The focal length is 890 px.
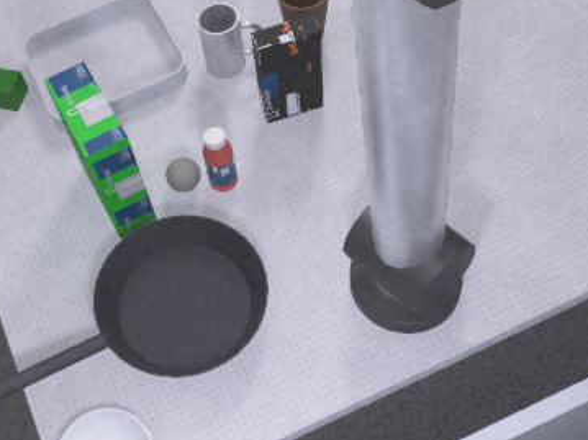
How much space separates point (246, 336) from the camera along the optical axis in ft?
3.904

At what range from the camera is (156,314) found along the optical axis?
4.049ft

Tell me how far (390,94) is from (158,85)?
2.312 ft

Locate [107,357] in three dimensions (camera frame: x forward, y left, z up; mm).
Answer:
(1210, 255, -189)

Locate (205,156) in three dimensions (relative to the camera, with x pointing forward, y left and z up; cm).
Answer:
(126.4, 12.5, 9.1)

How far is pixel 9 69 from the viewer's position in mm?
1475

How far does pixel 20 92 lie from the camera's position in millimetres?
1422

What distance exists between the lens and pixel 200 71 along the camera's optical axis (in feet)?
4.754

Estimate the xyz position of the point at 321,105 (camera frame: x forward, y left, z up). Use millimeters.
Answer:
(1395, -42, 178)

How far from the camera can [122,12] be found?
4.978ft

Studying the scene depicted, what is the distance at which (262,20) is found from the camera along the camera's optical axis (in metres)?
1.496

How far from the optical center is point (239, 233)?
1.245 meters

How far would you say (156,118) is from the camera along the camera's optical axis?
55.35 inches
